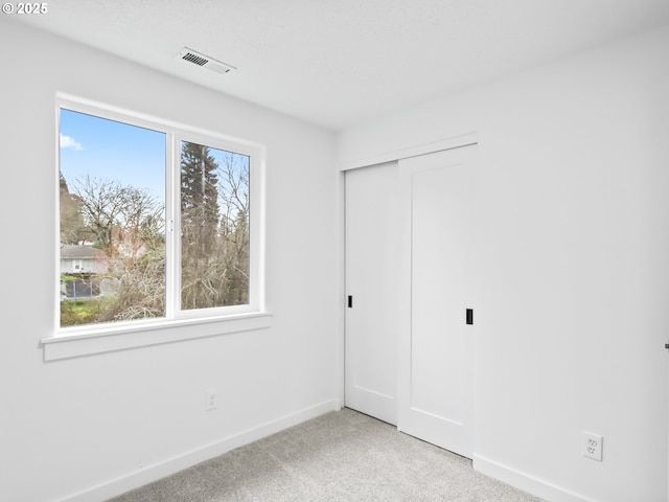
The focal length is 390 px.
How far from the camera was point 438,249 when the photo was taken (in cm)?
276

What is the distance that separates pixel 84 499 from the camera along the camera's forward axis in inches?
80.0

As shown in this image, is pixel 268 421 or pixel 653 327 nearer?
pixel 653 327

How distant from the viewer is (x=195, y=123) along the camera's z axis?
2.53 metres

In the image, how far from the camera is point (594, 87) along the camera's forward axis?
2.04 meters

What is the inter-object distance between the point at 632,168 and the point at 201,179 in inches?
97.9

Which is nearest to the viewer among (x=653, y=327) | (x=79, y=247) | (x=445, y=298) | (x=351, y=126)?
(x=653, y=327)

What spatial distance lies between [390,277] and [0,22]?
269 centimetres

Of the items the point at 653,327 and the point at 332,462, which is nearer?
the point at 653,327

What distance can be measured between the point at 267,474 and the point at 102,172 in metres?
2.03

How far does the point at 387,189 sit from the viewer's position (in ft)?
10.3

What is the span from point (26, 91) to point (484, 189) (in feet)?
8.19

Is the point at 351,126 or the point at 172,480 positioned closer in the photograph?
the point at 172,480

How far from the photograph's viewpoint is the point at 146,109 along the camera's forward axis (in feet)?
7.61

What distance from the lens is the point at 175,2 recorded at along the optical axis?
1685 millimetres

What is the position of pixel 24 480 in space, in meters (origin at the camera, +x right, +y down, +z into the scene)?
(-1.46, 1.08, 1.87)

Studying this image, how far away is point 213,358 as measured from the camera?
2.61m

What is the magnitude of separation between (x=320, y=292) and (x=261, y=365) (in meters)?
0.77

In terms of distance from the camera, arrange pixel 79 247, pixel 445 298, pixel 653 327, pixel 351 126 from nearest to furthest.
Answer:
pixel 653 327
pixel 79 247
pixel 445 298
pixel 351 126

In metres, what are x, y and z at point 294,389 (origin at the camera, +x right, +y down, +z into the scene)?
(-0.32, 1.09, 3.10)

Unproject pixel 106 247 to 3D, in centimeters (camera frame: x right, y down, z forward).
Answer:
(-133, -2, 229)

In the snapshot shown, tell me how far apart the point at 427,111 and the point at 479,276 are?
3.96 ft

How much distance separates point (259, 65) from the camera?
225 cm
